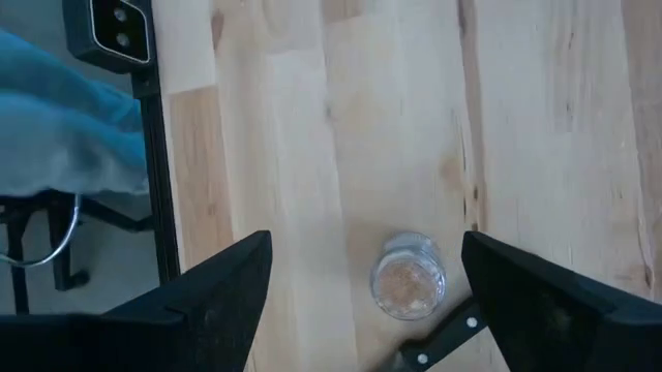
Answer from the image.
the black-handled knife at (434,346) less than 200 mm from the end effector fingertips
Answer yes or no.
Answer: Yes
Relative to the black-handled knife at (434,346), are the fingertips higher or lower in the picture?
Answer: Higher
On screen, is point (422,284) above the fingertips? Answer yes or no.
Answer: No
